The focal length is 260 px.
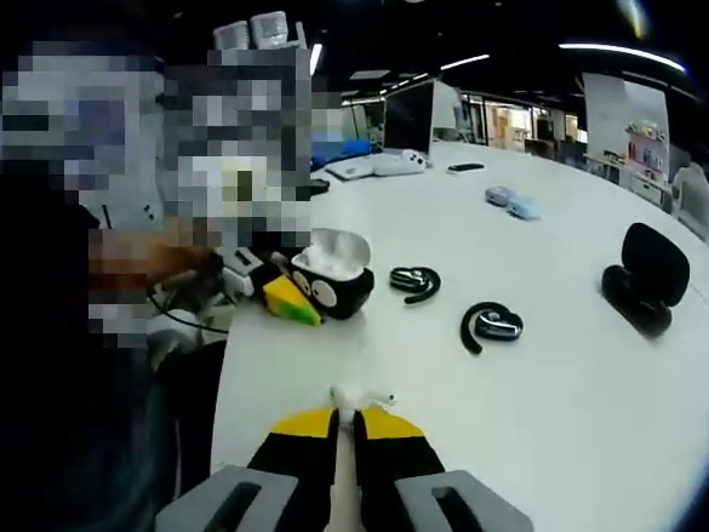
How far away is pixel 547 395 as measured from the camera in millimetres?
99

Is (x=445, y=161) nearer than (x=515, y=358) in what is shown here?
No

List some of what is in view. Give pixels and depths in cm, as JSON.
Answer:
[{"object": "small white earbud", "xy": [358, 400], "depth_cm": 12.4}]

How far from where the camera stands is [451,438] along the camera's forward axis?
0.096 metres

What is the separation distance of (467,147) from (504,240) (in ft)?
3.675

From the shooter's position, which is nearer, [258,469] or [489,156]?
[258,469]

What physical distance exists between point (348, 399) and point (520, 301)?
14.7 cm

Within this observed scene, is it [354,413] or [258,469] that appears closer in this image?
[258,469]

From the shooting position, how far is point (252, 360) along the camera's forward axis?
0.161 meters

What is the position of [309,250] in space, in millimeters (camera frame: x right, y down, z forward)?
(-33, -12, 187)

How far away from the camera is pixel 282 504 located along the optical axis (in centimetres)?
3.8

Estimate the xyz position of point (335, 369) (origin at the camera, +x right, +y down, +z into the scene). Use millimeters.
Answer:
(-12, 63, 147)

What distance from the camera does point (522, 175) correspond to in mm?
542

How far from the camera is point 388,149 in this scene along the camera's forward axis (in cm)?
86.0

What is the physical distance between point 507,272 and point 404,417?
16.2cm

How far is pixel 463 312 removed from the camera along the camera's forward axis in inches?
6.71

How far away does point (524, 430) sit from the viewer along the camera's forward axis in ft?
0.285

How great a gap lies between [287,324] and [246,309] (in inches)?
2.09
